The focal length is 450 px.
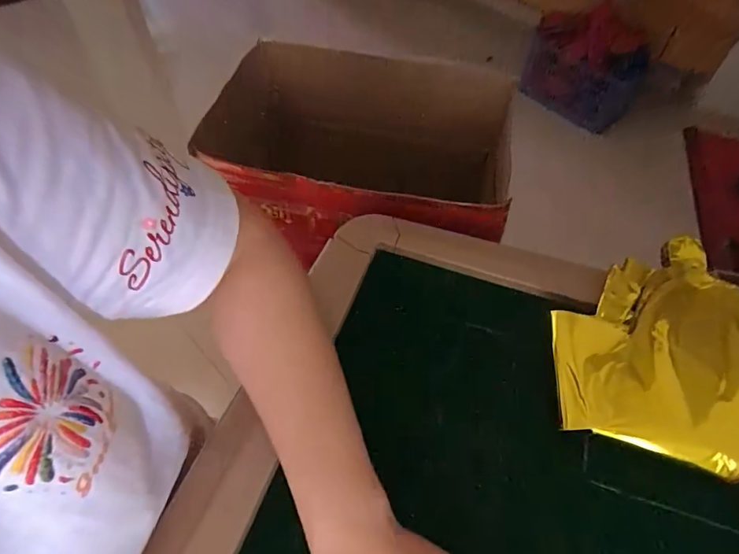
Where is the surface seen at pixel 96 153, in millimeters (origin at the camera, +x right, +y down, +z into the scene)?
(-118, -54, 201)

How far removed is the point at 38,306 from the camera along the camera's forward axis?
200 mm

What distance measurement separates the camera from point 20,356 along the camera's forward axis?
7.56 inches

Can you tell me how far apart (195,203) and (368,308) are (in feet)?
0.804

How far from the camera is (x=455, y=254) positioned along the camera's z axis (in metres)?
0.450

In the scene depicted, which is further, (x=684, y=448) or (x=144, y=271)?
(x=684, y=448)

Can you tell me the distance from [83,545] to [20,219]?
6.52 inches

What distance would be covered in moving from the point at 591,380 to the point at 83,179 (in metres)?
0.357

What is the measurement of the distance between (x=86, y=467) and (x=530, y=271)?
377 millimetres

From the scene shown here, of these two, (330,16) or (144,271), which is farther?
(330,16)

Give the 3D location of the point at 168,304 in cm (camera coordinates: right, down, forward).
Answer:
(-11.3, 1.6, 26.1)

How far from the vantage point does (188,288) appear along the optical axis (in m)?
0.257

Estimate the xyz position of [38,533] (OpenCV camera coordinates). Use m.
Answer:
(-0.151, 0.118, 0.214)

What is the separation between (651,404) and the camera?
0.341m

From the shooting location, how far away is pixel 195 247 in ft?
0.805

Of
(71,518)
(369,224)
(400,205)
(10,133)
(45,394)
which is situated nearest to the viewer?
(10,133)

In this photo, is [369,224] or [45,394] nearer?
[45,394]

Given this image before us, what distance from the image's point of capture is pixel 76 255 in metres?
0.204

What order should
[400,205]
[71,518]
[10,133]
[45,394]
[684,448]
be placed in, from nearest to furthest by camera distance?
[10,133], [45,394], [71,518], [684,448], [400,205]

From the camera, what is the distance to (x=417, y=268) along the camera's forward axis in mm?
453

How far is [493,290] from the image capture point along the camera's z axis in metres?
0.433

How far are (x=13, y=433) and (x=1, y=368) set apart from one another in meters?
0.029

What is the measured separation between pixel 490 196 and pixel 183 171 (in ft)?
1.097
